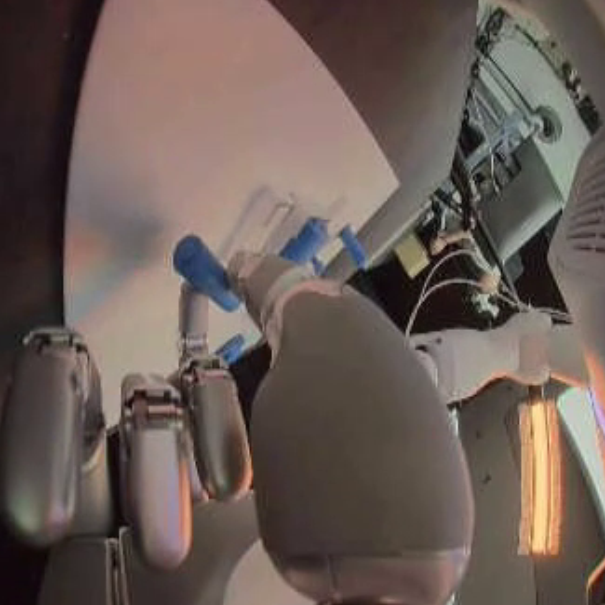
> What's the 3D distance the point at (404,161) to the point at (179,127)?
about 11.5 inches
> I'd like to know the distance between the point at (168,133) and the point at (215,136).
about 0.9 inches
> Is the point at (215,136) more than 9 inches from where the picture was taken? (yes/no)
no
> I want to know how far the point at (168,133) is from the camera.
about 3.1 inches
